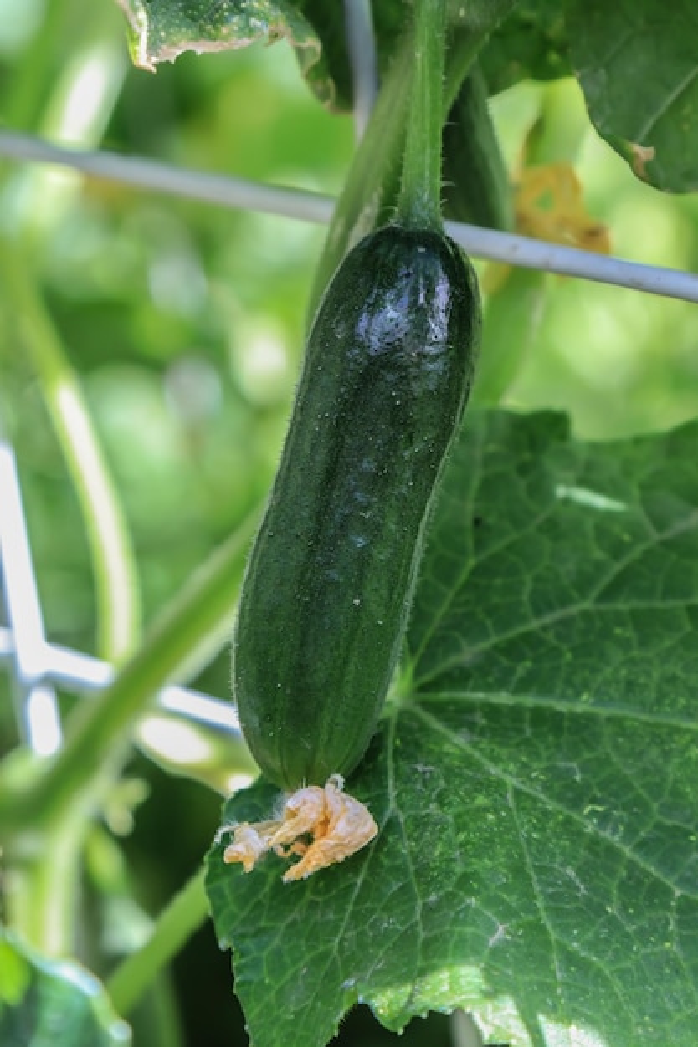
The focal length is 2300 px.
What is the distance between the camera and point x=636, y=644 (millimeters)? Digits only.
Answer:
526
Distance of point x=442, y=674 from the lens (millimeters)? Digits only.
Answer:
530
What distance separates the dried flower remnant at x=303, y=825 from the camera (millimeters)? Digits only.
Answer:
464
Give me the direct distance from the green cucumber at x=354, y=502 to the dried flower remnant at x=303, y=825. [millimeters] Digits only.
Answer:
66
the depth at the green cucumber at x=354, y=502 (millimeters)? Digits only.
Answer:
457
distance from camera to point x=486, y=2 (millimeters)? Digits only.
Answer:
482
please estimate depth for point x=387, y=596
[millimeters] Digits only.
Answer:
461
